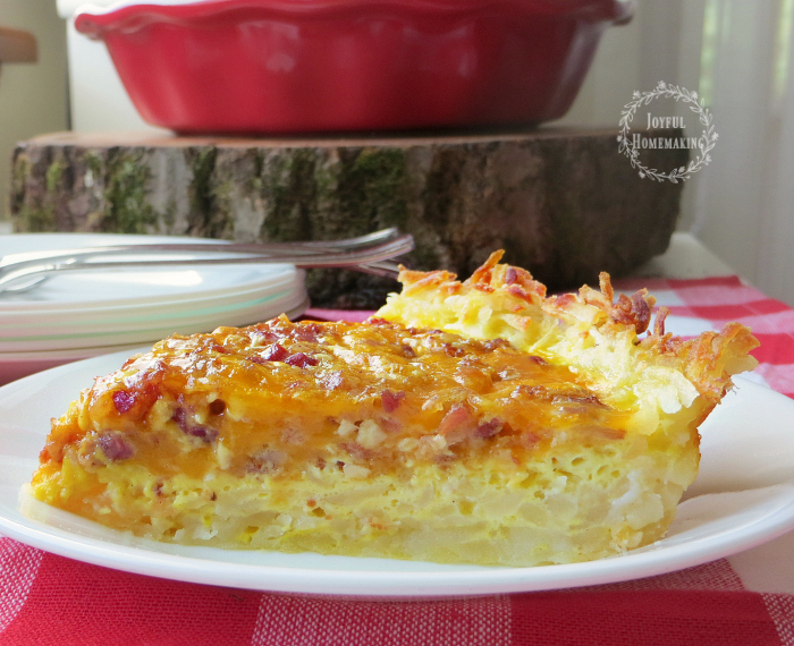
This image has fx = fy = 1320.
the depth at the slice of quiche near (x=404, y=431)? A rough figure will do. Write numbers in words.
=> Two hundred twenty-six millimetres.
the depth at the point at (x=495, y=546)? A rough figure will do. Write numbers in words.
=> Two hundred twenty-nine millimetres.
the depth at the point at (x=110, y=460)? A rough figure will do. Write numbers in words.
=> Two hundred thirty-two millimetres.
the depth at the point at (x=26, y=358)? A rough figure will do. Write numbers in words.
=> Two hundred ninety-eight millimetres.
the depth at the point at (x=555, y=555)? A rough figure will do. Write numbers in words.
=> Two hundred twenty-eight millimetres.
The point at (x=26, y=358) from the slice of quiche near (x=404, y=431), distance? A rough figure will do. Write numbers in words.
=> One hundred twelve millimetres.
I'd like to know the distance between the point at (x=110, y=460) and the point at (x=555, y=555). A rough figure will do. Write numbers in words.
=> Seventy-nine millimetres.
